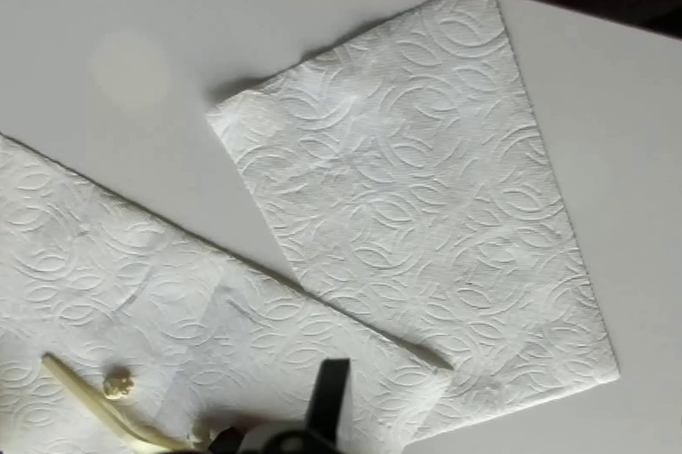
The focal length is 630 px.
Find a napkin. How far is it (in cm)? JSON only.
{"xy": [383, 142], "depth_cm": 39.2}
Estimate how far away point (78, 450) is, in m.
0.516
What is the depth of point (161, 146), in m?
0.402
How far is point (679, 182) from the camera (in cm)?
39.3
